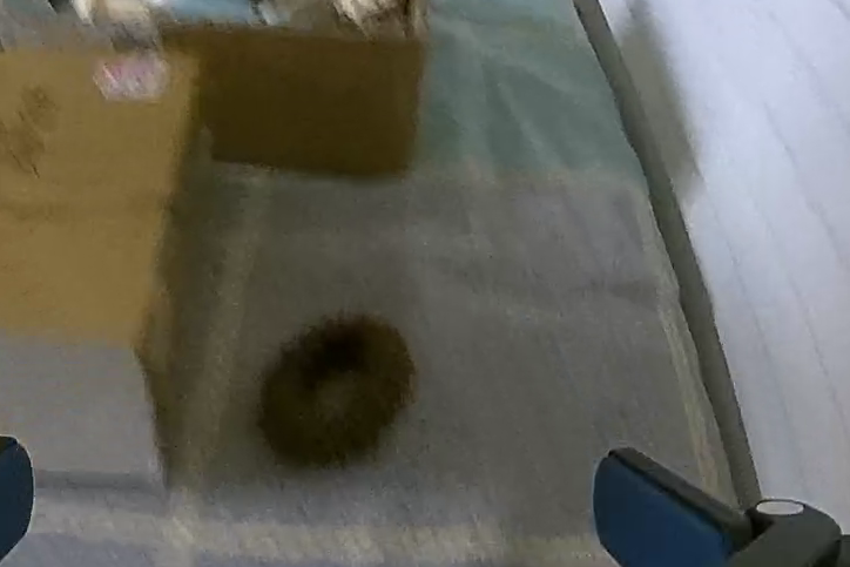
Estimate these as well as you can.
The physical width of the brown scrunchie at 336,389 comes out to 0.05 meters.
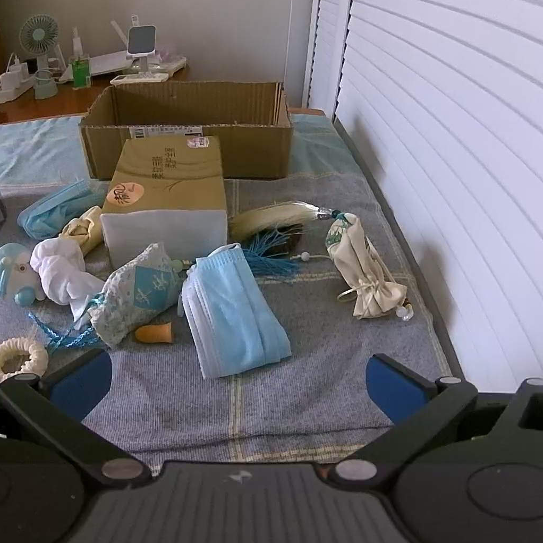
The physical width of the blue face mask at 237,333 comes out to 0.05 meters.
